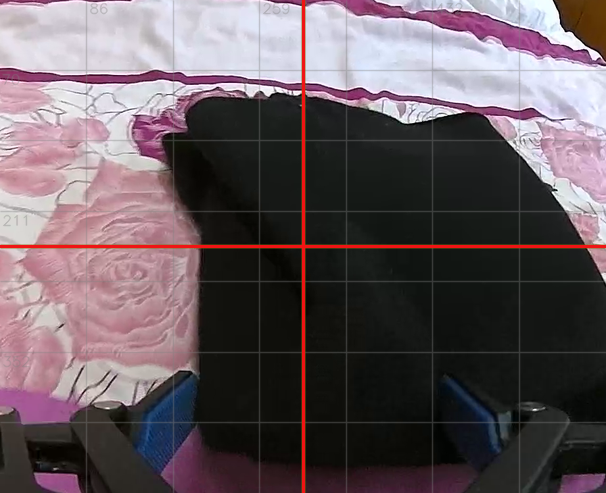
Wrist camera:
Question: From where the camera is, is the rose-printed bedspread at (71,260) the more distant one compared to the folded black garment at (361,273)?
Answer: yes

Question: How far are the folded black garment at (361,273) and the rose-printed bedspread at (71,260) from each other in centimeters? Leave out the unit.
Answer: 14.3

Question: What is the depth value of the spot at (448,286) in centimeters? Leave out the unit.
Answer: 19.0

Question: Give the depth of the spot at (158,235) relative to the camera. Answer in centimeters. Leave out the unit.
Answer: 24.3

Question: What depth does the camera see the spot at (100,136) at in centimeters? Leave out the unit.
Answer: 29.9

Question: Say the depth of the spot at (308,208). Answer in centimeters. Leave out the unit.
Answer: 19.4

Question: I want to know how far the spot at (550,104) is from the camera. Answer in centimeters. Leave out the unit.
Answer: 47.4

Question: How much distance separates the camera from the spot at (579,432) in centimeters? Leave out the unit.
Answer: 8.5

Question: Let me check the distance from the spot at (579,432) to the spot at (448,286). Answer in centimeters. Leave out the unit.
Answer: 10.7

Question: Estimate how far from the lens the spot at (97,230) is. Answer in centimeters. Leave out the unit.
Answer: 23.8

